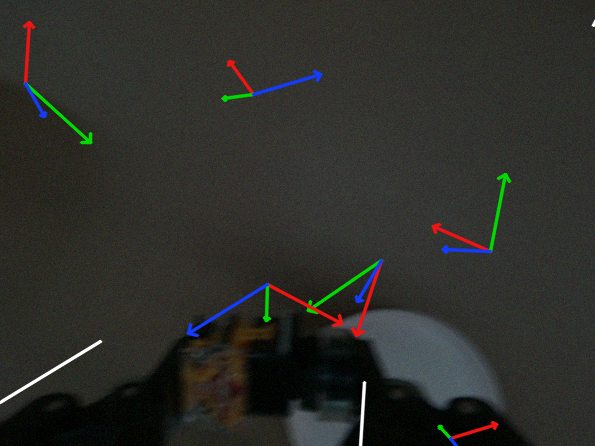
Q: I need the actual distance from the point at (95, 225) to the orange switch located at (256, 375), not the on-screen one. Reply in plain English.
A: 307 mm or so.
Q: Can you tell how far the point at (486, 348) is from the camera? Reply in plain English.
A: It's about 320 mm away.
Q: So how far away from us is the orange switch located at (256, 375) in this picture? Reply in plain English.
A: Depth: 132 mm.
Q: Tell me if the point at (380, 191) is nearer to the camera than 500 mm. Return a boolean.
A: True
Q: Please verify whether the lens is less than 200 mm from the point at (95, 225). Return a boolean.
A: False
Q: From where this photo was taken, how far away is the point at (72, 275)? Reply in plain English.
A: Estimated at 369 mm.
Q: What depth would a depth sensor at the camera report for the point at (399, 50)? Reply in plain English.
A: 330 mm, roughly.
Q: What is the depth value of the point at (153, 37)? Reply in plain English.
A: That's 359 mm.
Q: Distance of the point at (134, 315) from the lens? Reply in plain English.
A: The camera is 361 mm from the point at (134, 315).
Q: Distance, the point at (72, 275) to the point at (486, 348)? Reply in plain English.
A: Looks like 410 mm.
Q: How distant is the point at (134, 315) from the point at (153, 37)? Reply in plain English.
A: Straight line: 281 mm.
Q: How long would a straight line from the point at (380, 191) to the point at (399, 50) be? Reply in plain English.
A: Roughly 133 mm.
